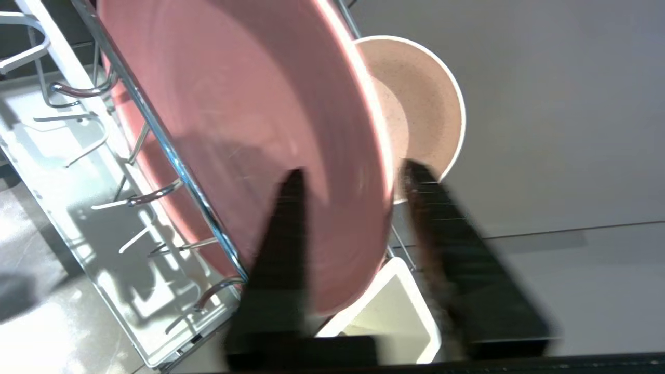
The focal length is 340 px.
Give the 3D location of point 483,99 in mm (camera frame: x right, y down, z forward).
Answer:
(149, -90, 327)

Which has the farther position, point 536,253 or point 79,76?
point 536,253

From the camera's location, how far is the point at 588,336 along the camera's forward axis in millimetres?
369

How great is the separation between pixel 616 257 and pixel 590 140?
4.65 inches

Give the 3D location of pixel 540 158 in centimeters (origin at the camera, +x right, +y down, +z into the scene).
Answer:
(19.8, -3.1, 31.7)

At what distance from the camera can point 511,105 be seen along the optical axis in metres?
0.312

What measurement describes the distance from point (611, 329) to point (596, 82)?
259mm

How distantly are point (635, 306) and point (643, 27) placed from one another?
252 mm

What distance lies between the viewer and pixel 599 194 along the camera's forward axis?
29.5 centimetres

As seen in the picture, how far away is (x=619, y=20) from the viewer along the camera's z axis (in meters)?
0.236

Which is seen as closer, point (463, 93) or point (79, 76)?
point (79, 76)

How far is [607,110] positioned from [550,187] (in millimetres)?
83

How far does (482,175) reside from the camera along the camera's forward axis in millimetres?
366

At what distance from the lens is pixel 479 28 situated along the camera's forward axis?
300mm

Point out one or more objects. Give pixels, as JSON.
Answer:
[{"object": "bowl", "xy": [420, 103]}, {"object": "plate", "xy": [249, 119]}]

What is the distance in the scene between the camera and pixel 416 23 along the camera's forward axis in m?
0.338

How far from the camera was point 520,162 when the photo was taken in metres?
0.331
